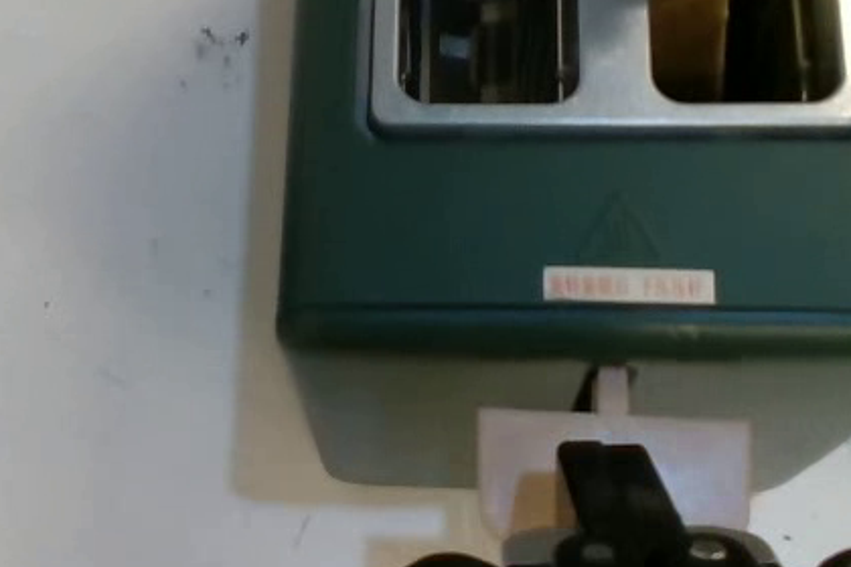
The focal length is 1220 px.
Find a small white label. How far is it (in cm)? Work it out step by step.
Position in the image: (608, 286)
Edge pixels: (543, 283), (715, 288)
Apparent span = sqrt((715 - 543)**2 + (288 - 283)**2) = 172 px
Actual span ~ 3.1 cm
Depth = focal length * actual span / apparent span = 1220 * 3.1 / 172 = 22.0 cm
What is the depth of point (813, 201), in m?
0.224
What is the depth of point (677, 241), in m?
0.223
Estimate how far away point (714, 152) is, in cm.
22.8
